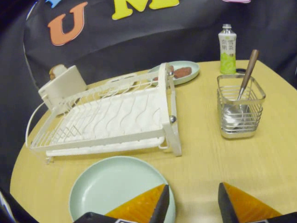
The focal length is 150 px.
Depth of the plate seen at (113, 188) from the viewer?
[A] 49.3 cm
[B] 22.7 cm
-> B
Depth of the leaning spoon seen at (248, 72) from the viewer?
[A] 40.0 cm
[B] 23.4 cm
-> B
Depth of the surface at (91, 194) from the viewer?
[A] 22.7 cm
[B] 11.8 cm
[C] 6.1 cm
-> A
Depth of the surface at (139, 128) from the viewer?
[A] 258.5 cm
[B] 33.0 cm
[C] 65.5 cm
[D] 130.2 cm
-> B
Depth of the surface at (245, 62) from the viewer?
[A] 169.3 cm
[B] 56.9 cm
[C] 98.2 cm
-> B
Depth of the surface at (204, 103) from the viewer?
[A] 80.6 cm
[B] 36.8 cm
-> B
